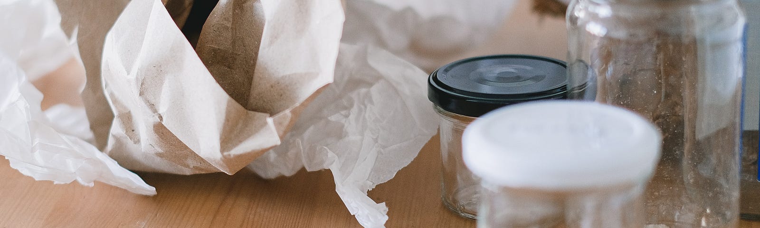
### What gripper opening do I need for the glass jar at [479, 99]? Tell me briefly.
About 2.8 in.

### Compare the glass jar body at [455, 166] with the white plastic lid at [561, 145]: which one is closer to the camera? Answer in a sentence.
The white plastic lid is closest.

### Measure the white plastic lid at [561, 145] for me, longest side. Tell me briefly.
around 2.5 in

